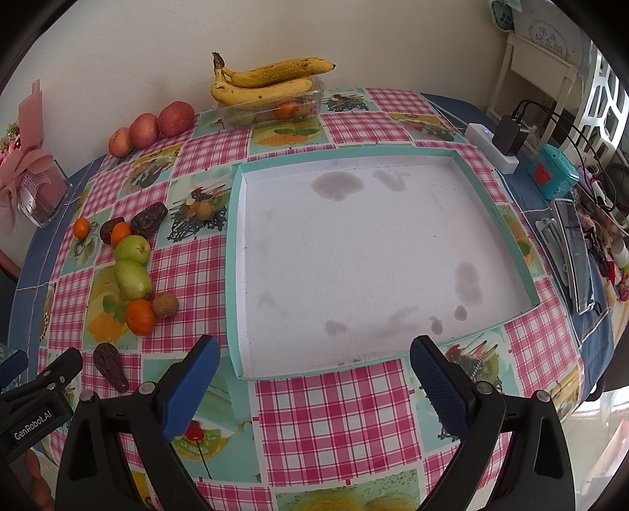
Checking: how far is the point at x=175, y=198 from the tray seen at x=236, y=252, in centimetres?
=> 15.8 cm
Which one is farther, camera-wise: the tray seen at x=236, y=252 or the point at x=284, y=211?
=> the point at x=284, y=211
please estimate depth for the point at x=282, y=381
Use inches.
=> 7.1 in
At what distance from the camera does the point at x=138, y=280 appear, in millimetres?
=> 197 mm
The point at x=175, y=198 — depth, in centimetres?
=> 28.5 cm
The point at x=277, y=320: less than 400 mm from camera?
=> yes
